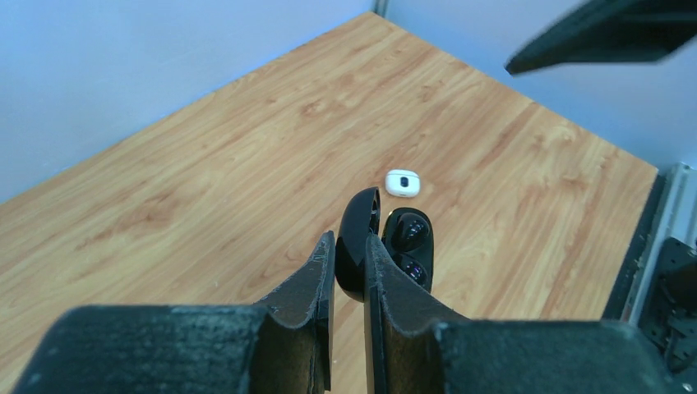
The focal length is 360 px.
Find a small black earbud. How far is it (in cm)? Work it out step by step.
Location: (413, 230)
Edges: (405, 251), (417, 214)
Size in pixels = √((417 - 405)² + (251 - 214)²) = 39 px
True size ≈ 1.8 cm
Depth = focal length × true size / size in pixels = 360 × 1.8 / 39 = 16.6 cm
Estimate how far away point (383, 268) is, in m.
0.106
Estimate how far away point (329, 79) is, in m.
0.696
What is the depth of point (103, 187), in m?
0.501
